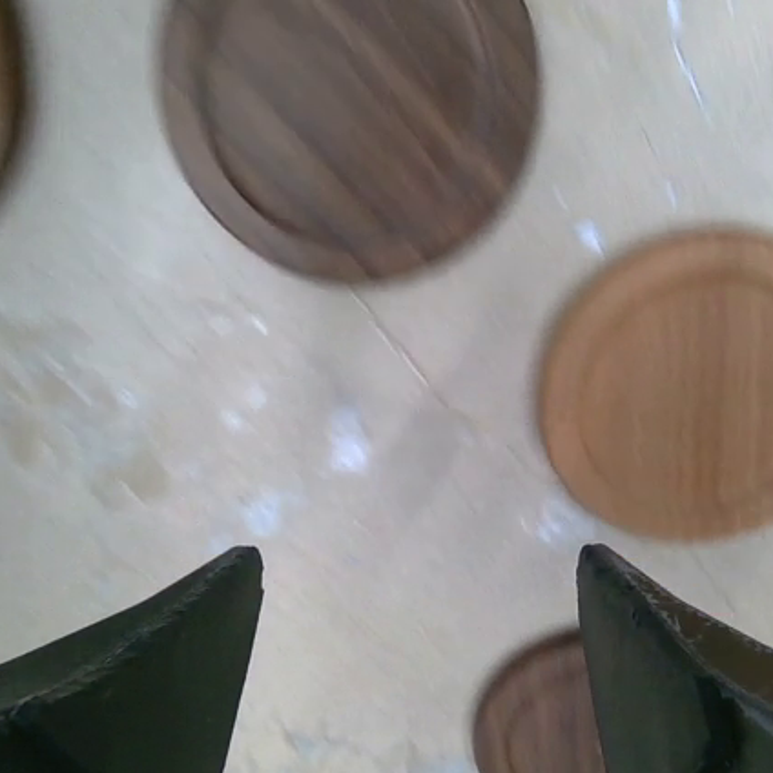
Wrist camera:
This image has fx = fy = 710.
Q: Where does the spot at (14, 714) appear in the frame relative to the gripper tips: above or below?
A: below
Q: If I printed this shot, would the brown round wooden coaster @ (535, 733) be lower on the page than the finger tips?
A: yes
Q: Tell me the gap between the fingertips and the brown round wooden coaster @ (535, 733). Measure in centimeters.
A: 12.2
